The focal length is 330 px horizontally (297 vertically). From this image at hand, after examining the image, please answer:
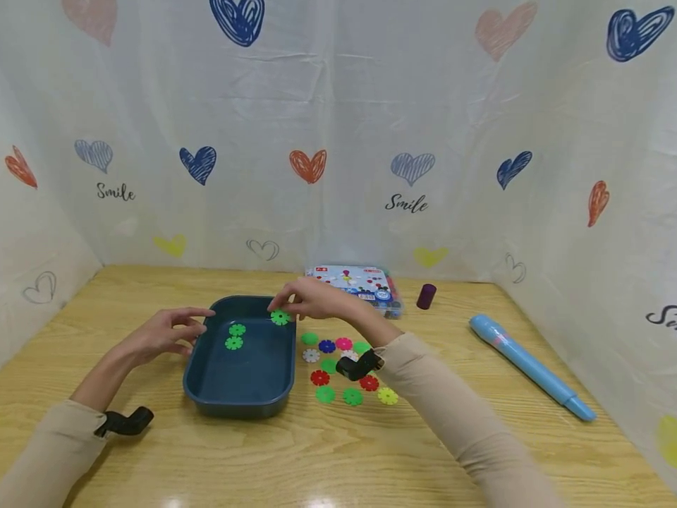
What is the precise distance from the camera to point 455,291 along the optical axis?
85.5 centimetres

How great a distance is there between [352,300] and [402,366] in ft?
0.365

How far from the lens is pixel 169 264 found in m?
0.784

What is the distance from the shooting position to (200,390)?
0.494m

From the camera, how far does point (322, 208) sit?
0.695 meters

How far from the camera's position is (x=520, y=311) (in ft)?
2.627

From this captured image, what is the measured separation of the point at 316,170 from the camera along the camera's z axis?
2.054 ft

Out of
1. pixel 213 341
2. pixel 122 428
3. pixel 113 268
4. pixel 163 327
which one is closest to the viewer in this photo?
pixel 122 428

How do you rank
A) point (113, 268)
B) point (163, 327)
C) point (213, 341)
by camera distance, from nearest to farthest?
point (163, 327)
point (213, 341)
point (113, 268)

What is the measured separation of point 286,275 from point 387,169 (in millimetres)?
372

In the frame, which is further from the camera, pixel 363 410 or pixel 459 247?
pixel 459 247

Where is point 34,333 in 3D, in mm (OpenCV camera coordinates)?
(-572, 166, 555)

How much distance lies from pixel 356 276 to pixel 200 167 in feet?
1.391

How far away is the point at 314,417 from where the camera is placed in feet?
1.636

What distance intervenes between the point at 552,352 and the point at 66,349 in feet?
2.989

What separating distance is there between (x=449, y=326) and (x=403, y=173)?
368 mm

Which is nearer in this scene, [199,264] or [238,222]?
[238,222]

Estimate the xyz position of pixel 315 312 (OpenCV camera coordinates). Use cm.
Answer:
(-3.4, 9.5, 47.7)

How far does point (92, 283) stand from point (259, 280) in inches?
15.15

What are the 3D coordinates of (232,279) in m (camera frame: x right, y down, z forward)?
(-0.261, 0.070, 0.783)

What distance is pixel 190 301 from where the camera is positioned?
2.286ft

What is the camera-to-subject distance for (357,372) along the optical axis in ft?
1.488

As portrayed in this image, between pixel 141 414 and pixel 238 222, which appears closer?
pixel 141 414
